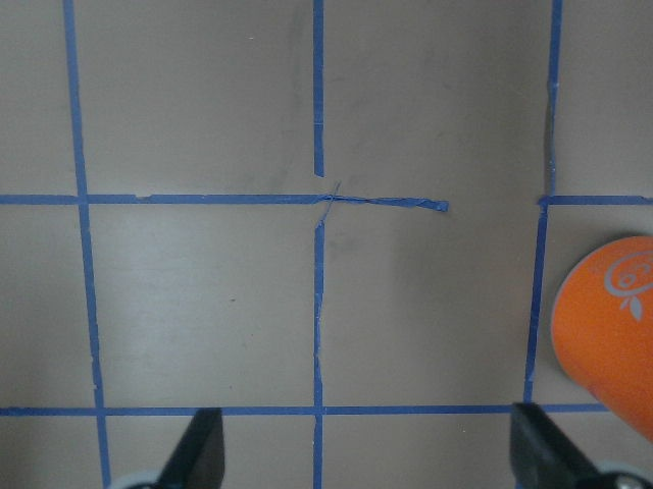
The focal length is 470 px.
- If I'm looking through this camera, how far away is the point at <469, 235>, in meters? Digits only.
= 0.506
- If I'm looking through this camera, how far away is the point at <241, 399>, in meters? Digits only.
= 0.534
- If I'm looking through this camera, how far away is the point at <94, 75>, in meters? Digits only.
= 0.469
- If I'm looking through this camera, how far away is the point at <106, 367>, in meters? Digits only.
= 0.523
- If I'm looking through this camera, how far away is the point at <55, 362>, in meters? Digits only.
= 0.521
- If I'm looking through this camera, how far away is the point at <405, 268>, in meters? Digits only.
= 0.511
